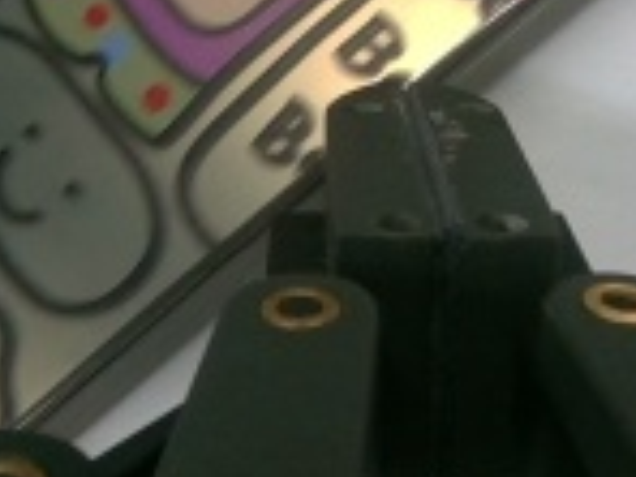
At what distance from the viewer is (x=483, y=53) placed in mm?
110

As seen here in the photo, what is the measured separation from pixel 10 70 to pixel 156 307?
0.137 feet

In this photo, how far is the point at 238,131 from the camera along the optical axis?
0.391ft

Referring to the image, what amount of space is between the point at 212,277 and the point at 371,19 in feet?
0.128

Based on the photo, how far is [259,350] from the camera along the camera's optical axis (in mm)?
66

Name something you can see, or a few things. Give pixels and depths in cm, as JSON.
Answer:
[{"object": "phone case", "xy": [139, 32], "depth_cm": 12.2}]

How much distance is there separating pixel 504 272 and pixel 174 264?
0.048 metres

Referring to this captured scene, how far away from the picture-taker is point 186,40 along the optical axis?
11.9 cm

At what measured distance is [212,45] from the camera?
11.9cm

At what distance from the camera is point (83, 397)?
0.116 m

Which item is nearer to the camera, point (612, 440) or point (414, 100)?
point (612, 440)

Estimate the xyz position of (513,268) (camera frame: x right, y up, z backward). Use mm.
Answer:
(16, -2, -75)

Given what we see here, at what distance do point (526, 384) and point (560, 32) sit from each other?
0.054 meters

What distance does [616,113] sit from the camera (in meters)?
0.112

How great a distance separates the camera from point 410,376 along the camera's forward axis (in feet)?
0.258

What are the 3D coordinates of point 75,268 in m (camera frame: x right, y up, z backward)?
(-0.030, -0.004, -0.116)
